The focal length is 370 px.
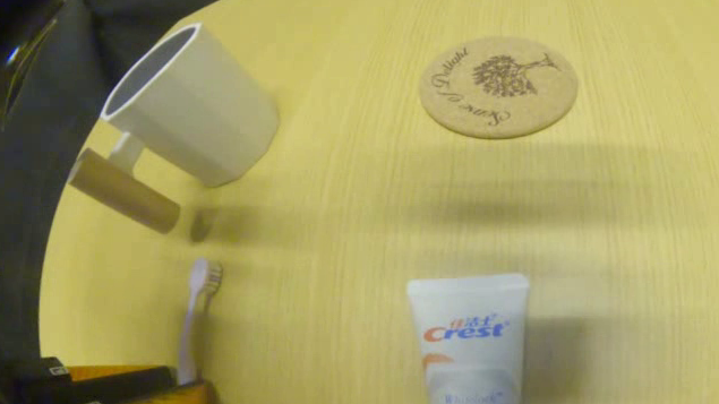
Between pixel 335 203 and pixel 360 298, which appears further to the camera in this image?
pixel 335 203

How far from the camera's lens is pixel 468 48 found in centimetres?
20.5

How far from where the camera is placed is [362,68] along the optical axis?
0.236m

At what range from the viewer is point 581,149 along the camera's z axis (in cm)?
15.2

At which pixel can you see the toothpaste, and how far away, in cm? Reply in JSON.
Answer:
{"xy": [471, 388], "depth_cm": 11.8}

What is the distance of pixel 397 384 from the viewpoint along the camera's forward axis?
143 mm

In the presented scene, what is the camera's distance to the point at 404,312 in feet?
0.509

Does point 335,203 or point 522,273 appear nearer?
point 522,273

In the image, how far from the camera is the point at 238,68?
0.630 feet

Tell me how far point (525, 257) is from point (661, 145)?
101mm

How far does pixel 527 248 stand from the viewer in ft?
0.473

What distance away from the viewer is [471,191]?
0.545ft

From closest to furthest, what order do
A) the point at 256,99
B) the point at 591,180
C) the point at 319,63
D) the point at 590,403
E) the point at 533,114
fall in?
the point at 590,403 → the point at 591,180 → the point at 533,114 → the point at 256,99 → the point at 319,63

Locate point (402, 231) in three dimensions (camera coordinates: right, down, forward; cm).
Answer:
(2.0, 1.6, 17.2)

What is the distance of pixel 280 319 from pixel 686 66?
0.296m

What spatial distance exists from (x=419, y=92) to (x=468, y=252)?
0.110 metres

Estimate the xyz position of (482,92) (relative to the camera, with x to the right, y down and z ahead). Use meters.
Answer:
(0.062, -0.070, 0.185)

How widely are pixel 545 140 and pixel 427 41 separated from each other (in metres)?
0.123
